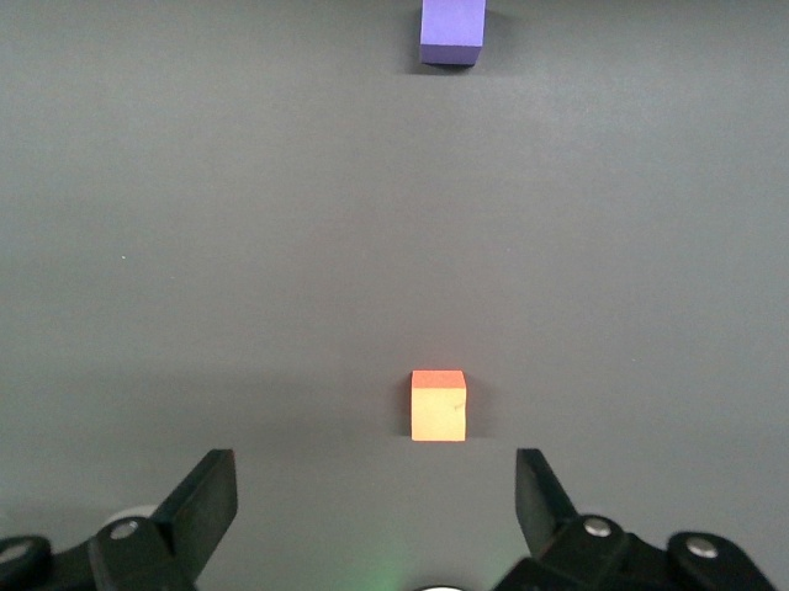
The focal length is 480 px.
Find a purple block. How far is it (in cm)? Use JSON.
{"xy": [453, 30], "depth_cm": 46.8}
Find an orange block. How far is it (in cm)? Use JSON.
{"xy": [438, 405], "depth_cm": 53.5}
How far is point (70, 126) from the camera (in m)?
0.56
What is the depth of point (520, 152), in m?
0.54
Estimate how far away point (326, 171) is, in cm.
55.1
